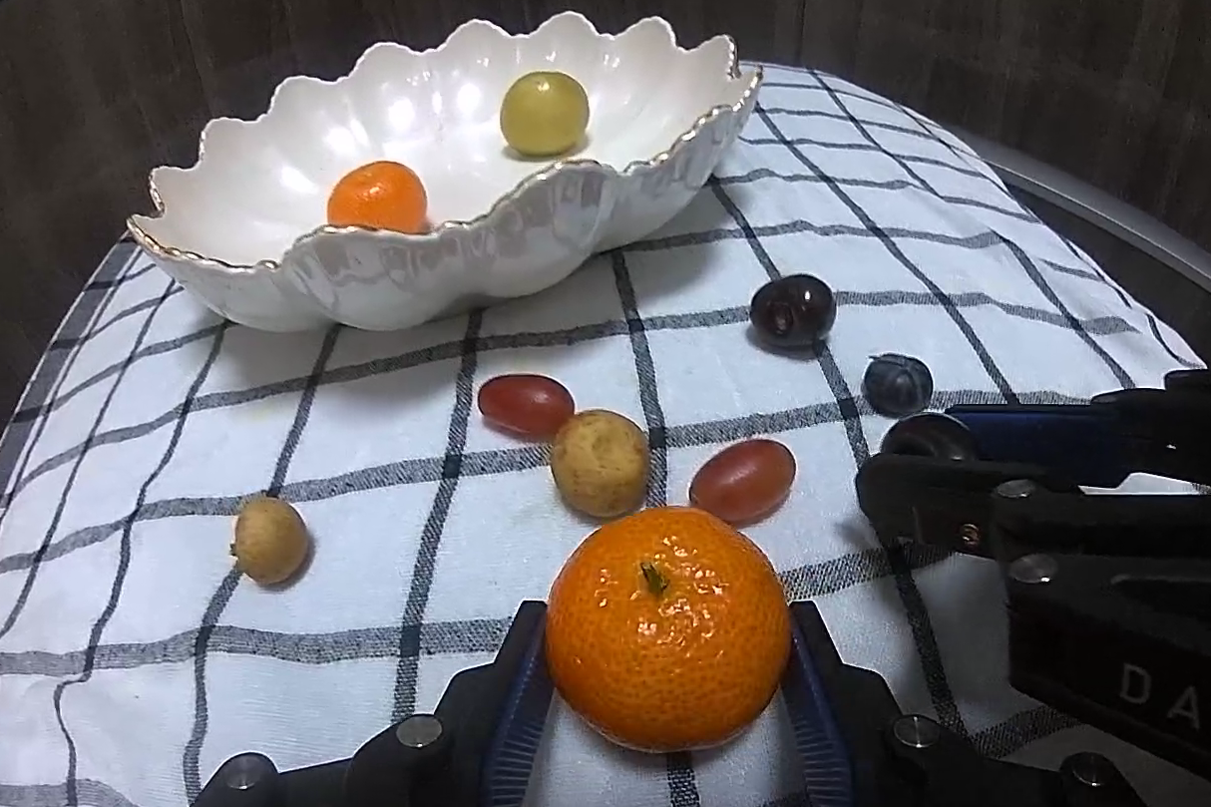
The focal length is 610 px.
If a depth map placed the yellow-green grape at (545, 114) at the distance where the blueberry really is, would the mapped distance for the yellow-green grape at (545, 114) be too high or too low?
too low

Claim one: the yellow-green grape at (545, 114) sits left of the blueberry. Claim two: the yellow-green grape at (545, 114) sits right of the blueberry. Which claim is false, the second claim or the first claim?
the second claim

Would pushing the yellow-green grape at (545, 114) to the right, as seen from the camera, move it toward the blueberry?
yes

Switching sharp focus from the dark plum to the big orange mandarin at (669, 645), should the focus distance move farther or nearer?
nearer

